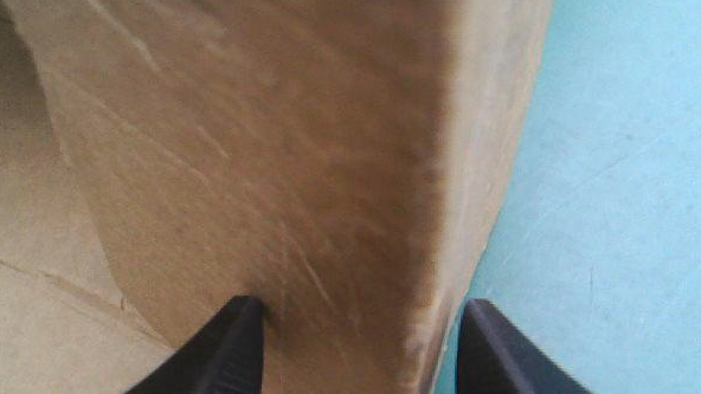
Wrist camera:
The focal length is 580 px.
How much approach distance remains between the fingertips and the teal-green cover located at (640, 166)?
[A] 5.9cm
[B] 2.3cm
[C] 3.6cm
[D] 9.4cm

[D] 9.4cm

Seen from my wrist camera, is the teal-green cover located at (640, 166) above or below my line, and how far in cm?

0.6cm up

what sideways move puts the gripper in line with the teal-green cover located at (640, 166)?
[A] 9.9cm to the left
[B] 9.9cm to the right

[B] 9.9cm to the right

